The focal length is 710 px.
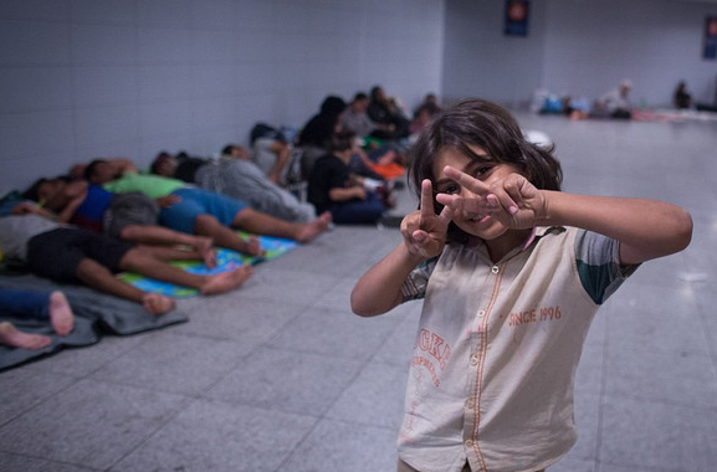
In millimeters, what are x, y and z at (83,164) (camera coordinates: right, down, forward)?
(-2202, -573, 5692)

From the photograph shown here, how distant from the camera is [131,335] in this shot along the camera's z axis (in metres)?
3.71

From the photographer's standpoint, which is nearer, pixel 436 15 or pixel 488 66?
pixel 436 15

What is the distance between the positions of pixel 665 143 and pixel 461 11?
7699 mm

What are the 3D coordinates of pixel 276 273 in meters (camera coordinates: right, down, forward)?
(-0.56, 0.26, 4.85)

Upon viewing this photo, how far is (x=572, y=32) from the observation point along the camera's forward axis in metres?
18.8

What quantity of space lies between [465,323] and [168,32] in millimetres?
6162

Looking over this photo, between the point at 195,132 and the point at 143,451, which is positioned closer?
the point at 143,451

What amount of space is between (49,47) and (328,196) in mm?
2546

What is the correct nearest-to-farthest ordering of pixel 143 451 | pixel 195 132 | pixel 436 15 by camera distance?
pixel 143 451, pixel 195 132, pixel 436 15

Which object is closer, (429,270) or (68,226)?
(429,270)

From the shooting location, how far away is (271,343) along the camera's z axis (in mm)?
3655

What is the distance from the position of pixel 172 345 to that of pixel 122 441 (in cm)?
93

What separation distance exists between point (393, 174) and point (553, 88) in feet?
38.5

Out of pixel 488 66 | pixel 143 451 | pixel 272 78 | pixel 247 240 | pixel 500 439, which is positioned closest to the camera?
pixel 500 439

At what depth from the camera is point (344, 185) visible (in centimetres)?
641

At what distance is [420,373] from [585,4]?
19.4 meters

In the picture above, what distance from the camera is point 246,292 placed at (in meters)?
4.45

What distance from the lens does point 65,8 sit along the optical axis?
5.49 meters

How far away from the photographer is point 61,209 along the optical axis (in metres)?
5.13

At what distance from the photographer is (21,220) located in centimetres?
451

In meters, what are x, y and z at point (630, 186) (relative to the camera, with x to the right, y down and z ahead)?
(3.10, -0.56, 8.13)

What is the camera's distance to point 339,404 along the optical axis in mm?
3013
